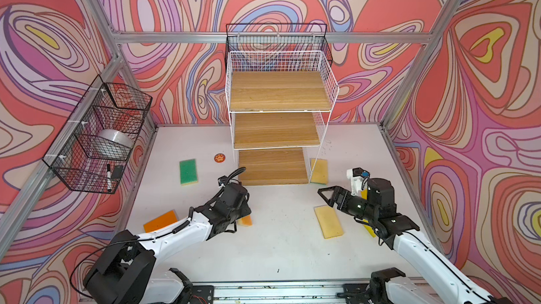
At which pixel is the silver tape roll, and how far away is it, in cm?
(114, 139), 74.0 cm
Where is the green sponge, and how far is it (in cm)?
(188, 168), 104.8 cm
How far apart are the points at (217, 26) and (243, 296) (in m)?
0.944
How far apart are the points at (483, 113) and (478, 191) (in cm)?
23.7
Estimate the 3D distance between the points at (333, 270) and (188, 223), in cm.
53.0
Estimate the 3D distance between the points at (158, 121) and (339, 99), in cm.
91.7
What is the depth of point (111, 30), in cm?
87.7
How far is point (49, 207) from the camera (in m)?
0.648
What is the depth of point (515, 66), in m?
0.639
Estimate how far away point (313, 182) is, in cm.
101.1
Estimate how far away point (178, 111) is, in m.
1.209
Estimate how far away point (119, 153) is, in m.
0.748
